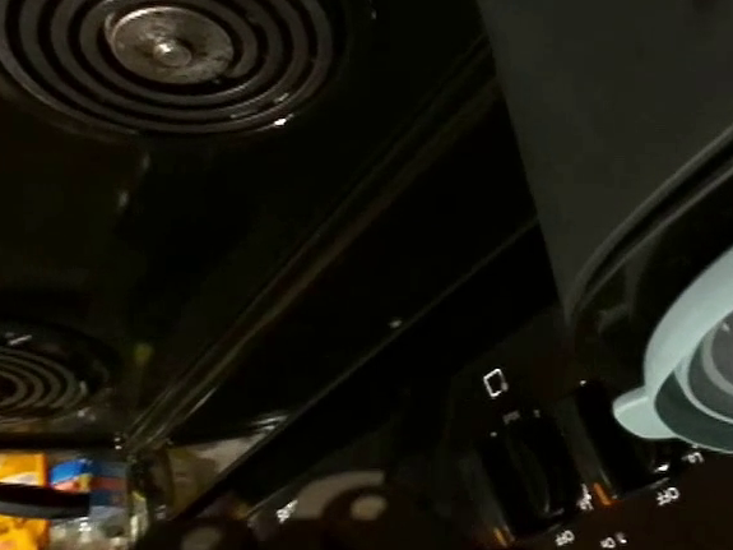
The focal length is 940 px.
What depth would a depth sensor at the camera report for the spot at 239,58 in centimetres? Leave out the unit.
48.5
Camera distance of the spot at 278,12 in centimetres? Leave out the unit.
45.6
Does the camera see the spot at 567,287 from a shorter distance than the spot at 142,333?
yep
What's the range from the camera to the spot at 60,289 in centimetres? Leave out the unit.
69.5
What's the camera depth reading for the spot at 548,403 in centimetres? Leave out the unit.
43.6
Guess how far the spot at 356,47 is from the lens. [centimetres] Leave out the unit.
49.0
